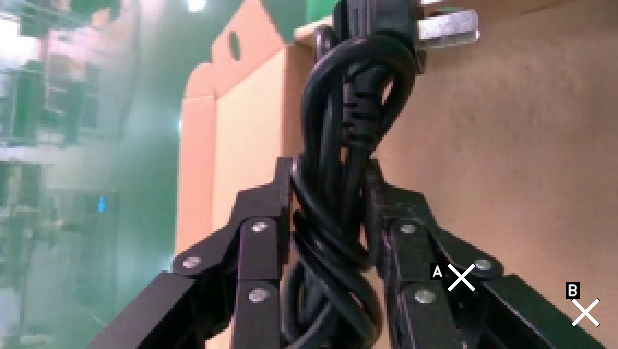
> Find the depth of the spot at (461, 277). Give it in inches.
Roughly 4 in from the viewpoint.
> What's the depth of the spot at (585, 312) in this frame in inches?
9 in.
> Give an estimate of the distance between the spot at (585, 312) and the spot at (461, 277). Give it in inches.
About 6 in, straight-line.
